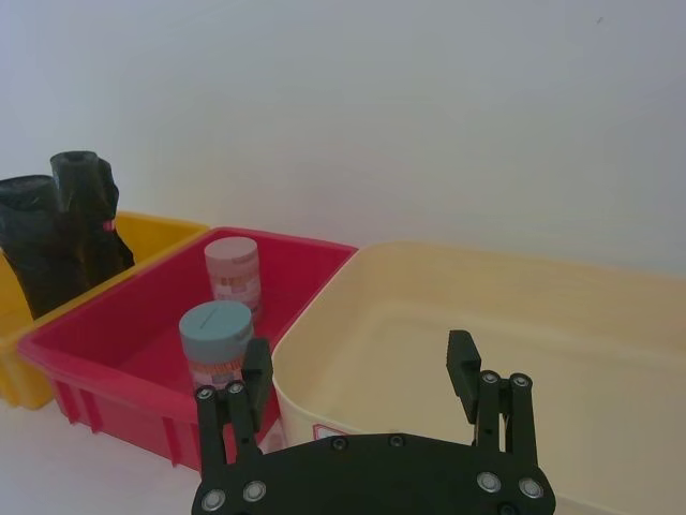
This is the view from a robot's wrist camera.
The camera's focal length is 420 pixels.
Tell me the distance from the camera to pixel (180, 221).
Answer:
49.8 cm from the camera.
Tell me the distance from the camera to pixel (580, 196).
Answer:
41.3 cm from the camera.
Tell me the distance from the camera to pixel (198, 64).
Answer:
51.7 cm from the camera.
Tell me the distance from the camera to pixel (21, 469).
Answer:
28.3 cm from the camera.
